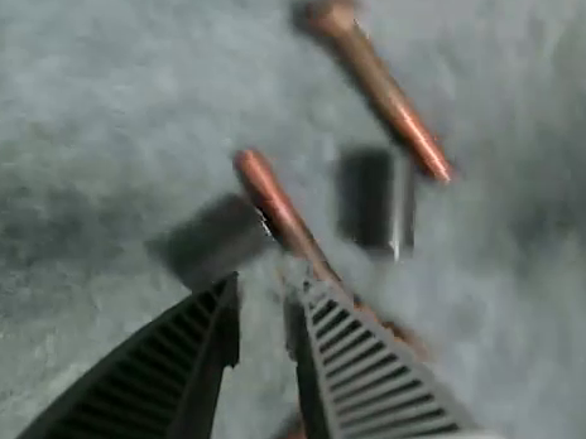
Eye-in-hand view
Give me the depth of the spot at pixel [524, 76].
0.196 metres.

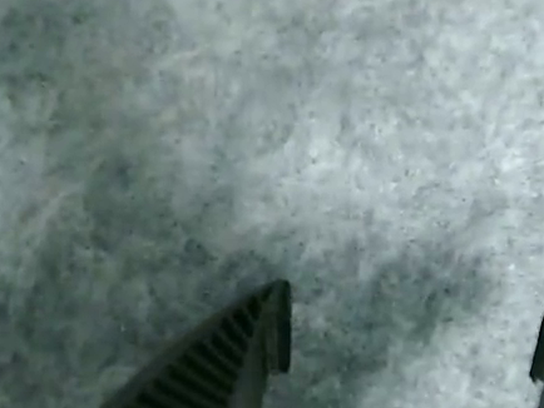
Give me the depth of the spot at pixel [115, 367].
0.137 metres.

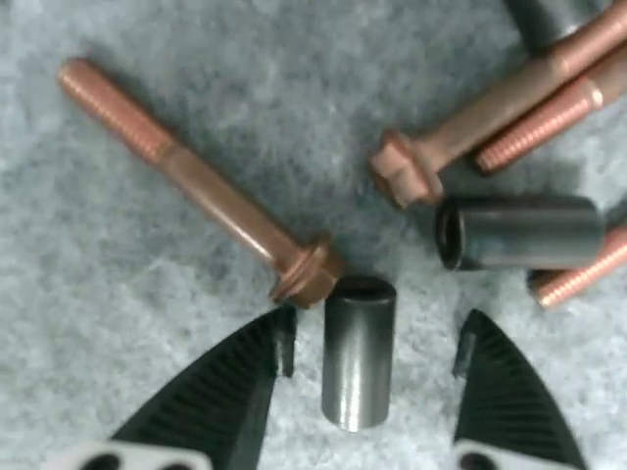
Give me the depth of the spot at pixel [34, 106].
0.094 metres.

